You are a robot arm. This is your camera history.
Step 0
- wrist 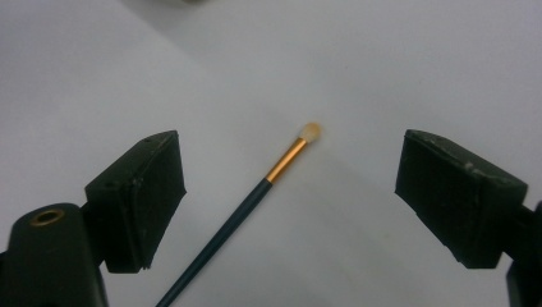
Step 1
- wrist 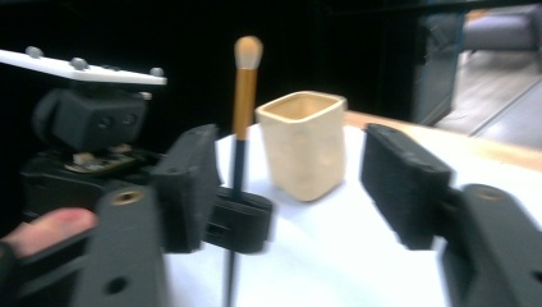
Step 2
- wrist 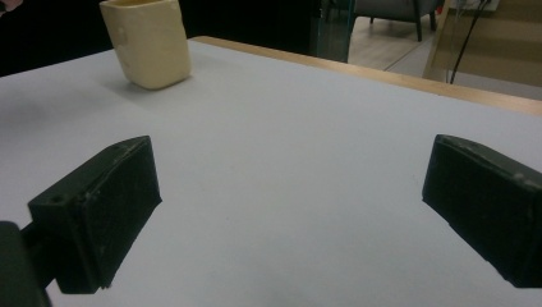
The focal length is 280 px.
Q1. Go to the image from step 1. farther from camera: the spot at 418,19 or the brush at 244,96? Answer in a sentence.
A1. Between the spot at 418,19 and the brush at 244,96, the greater distance from the camera belongs to the spot at 418,19.

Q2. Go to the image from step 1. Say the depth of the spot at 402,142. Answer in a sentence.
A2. The camera sees the spot at 402,142 at a depth of 3.6 in.

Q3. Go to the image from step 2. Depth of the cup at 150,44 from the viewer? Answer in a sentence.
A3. The distance from the camera to the cup at 150,44 is 14.3 in.

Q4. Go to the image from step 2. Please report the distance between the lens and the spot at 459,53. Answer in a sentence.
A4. The spot at 459,53 sits 51.0 in from the camera.

